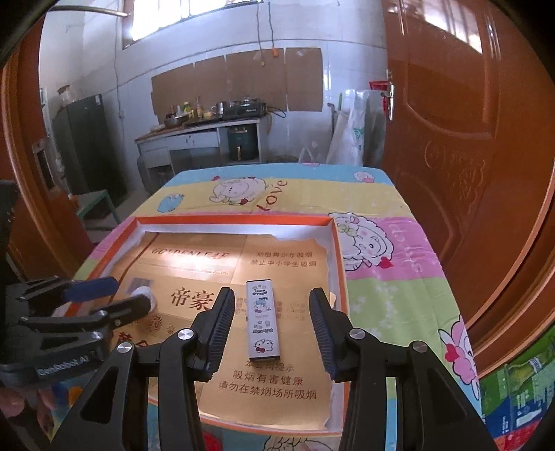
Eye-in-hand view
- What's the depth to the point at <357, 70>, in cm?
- 142.3 cm.
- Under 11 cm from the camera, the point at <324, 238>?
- No.
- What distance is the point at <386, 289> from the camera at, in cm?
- 20.5 cm.
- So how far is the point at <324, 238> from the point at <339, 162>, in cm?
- 126.6 cm.
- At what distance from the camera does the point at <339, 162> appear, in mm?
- 1350 mm.
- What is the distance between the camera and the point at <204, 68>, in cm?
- 153.8 cm.
